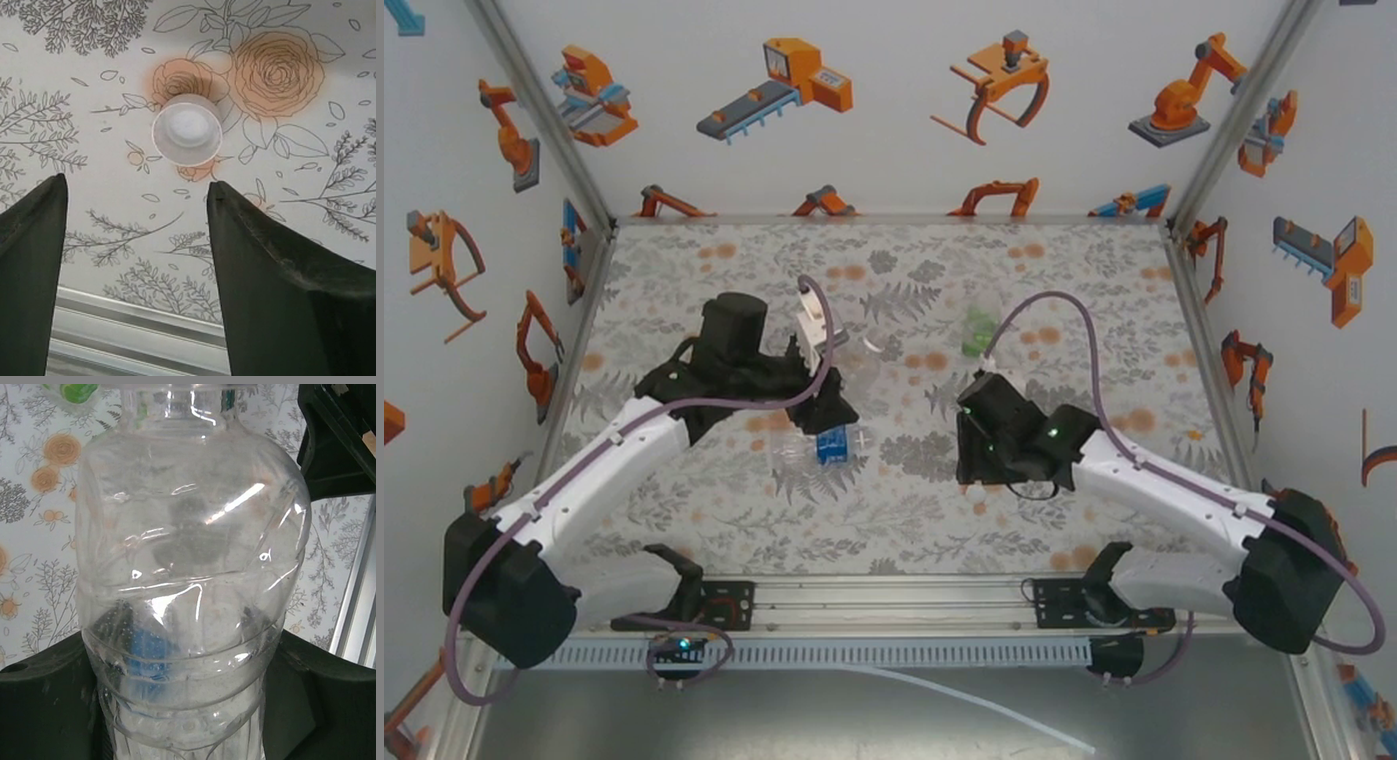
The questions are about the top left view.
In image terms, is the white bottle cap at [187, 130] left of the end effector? Nope
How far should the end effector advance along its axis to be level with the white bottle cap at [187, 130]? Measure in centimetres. About 5.6 cm
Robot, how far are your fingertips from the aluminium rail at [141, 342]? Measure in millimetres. About 174 mm
